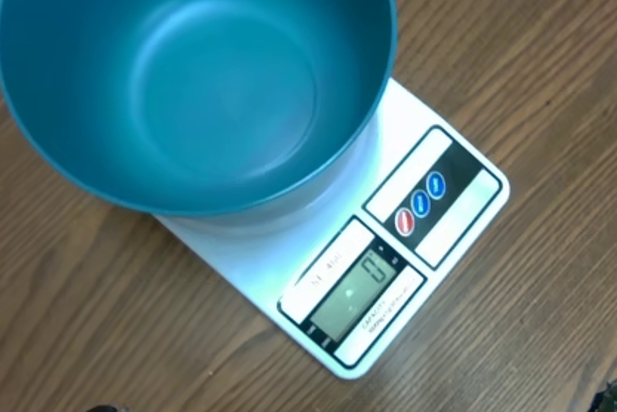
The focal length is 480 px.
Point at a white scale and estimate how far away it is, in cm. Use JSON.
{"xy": [341, 254], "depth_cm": 26.8}
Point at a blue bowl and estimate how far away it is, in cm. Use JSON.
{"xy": [190, 100], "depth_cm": 26.0}
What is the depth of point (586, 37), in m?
0.318
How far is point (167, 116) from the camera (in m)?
0.258
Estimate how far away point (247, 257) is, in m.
0.264
